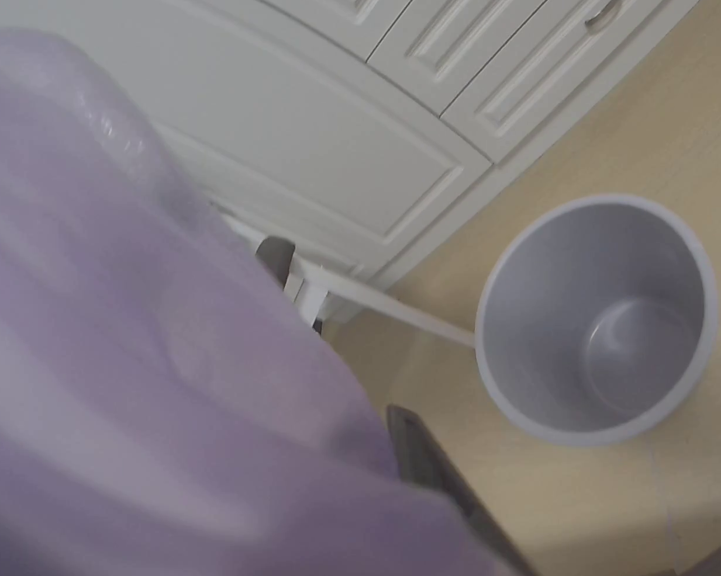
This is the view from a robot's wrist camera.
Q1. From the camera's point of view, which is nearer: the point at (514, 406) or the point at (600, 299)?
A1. the point at (514, 406)

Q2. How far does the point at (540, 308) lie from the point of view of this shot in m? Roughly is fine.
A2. 0.35 m

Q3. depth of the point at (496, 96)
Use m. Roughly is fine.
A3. 0.50 m

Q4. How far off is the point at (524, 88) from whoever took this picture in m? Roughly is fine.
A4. 0.48 m

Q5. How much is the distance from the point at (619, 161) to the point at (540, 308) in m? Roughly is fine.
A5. 0.37 m

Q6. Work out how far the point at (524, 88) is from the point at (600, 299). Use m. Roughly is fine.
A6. 0.43 m

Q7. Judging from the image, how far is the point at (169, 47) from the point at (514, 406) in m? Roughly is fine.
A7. 0.78 m

